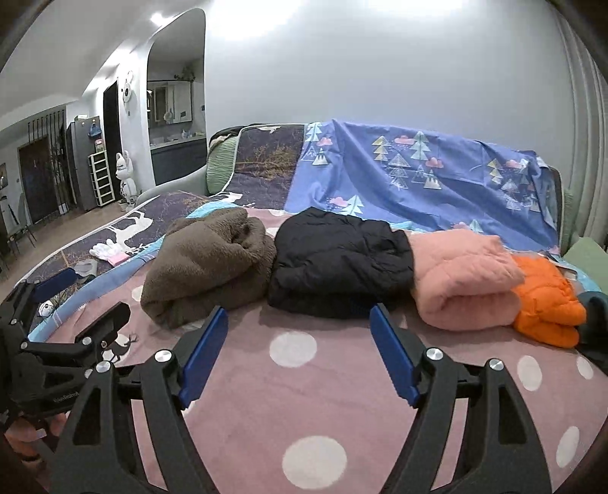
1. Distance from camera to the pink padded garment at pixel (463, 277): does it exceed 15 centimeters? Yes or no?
yes
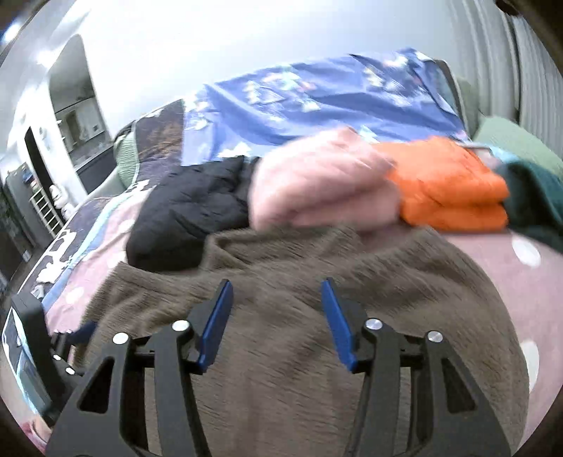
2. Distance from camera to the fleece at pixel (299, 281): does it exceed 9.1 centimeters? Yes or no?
yes
